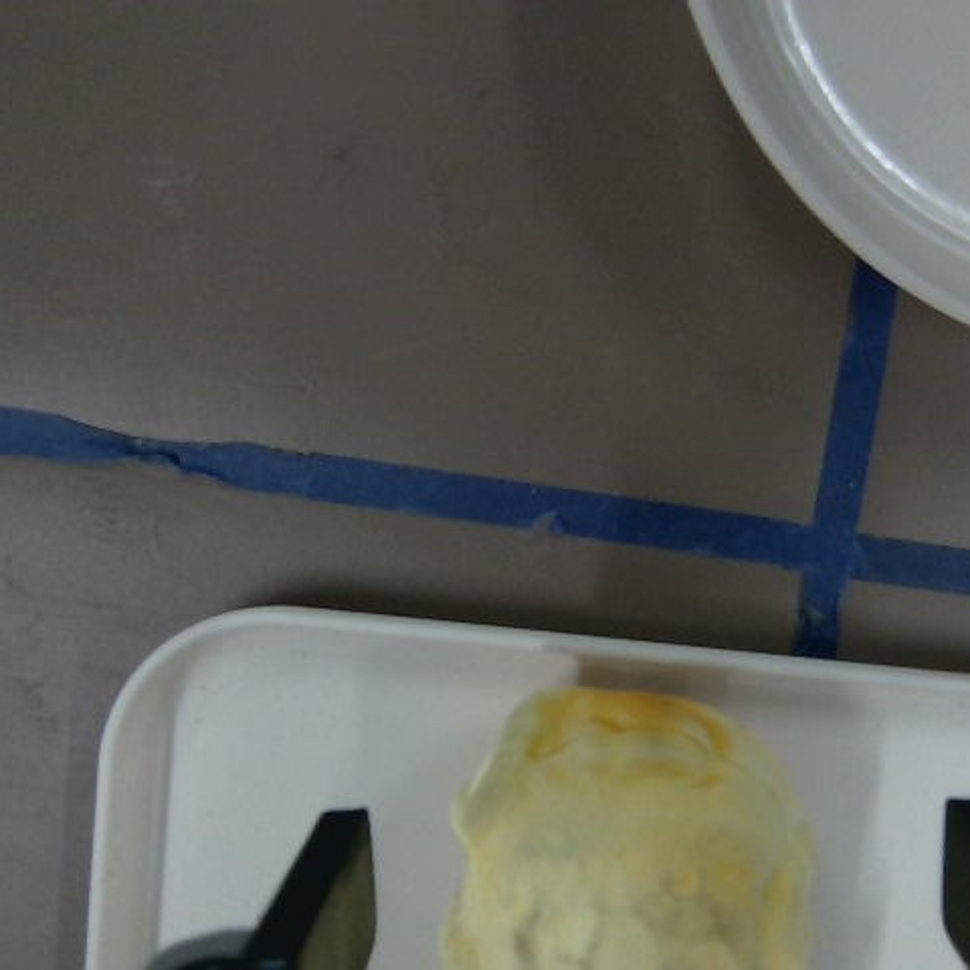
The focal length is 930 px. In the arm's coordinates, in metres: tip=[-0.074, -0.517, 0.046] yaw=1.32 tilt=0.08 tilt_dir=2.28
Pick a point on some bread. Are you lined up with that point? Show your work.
Bread: at (633, 833)
Where the gripper would land: (650, 820)
Offset right in the picture ≈ -0.003 m
Offset up in the picture ≈ -0.002 m
Picture right, in the arm's axes = (cos(yaw), sin(yaw)) = (cos(1.32), sin(1.32)) = (0.248, 0.969)
Picture up, in the arm's axes = (-sin(yaw), cos(yaw)) = (-0.969, 0.248)
Move = offset right · picture right + offset up · picture up = -0.003 · (0.248, 0.969) + (-0.002) · (-0.969, 0.248) = (0.001, -0.003) m
Goal = tip + move = (-0.074, -0.517) + (0.001, -0.003) = (-0.073, -0.520) m
Length of the move = √(0.001² + (-0.003)²) = 0.003 m
Lined up (within 0.02 m)? 0.003 < 0.02, so yes
